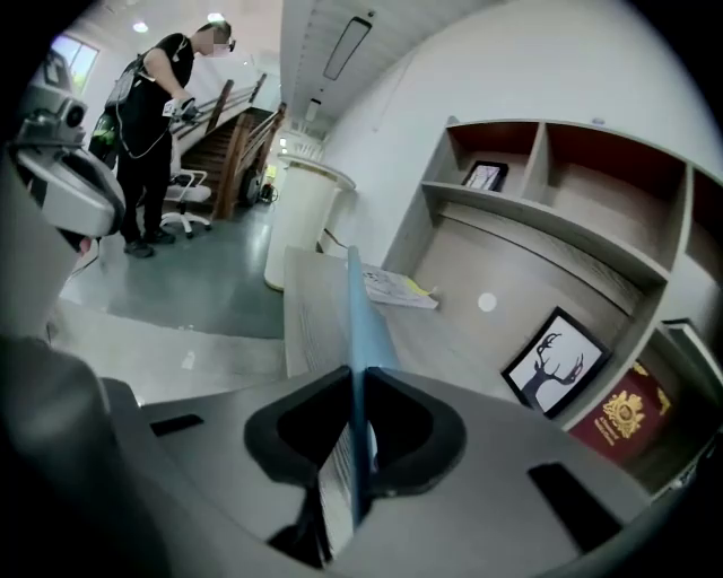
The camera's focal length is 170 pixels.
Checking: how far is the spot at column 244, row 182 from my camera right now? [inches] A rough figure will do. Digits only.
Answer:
97
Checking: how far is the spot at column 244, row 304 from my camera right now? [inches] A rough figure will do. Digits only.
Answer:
31
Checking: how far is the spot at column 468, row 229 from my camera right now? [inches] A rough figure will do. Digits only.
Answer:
18
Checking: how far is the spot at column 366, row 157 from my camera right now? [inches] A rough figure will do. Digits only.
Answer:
47
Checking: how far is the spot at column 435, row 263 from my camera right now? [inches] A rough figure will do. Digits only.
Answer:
22
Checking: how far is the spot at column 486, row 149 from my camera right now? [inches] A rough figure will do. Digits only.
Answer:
15
